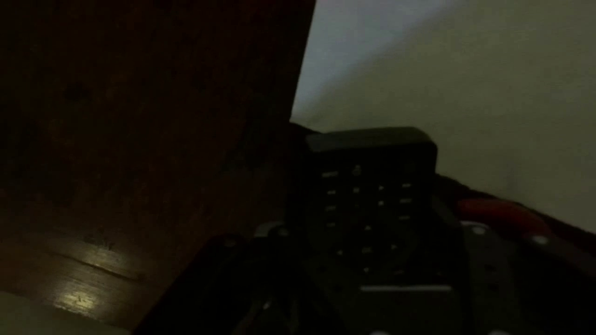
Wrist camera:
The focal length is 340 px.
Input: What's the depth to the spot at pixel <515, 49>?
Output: 6.2 inches
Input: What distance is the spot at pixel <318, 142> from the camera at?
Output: 5.5 inches
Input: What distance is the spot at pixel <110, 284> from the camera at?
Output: 8.2 inches
